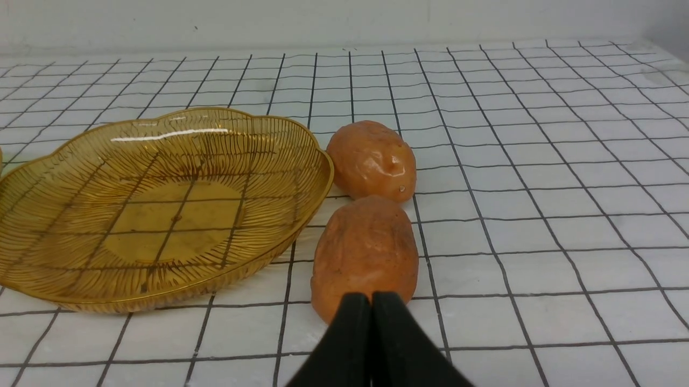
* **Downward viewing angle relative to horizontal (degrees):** 34 deg
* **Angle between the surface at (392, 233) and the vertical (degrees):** 60 deg
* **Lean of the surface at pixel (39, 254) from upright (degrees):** 66 deg
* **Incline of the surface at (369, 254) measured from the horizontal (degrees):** 14 deg
